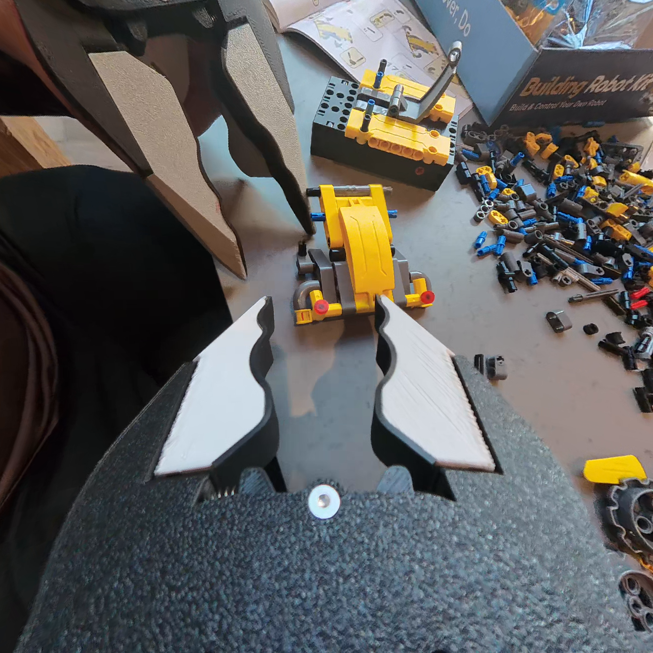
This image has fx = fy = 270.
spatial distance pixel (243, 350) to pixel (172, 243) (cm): 27
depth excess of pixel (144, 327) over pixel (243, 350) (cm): 21
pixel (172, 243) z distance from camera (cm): 31
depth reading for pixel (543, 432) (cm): 16
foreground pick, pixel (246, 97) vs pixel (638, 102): pixel (246, 97)
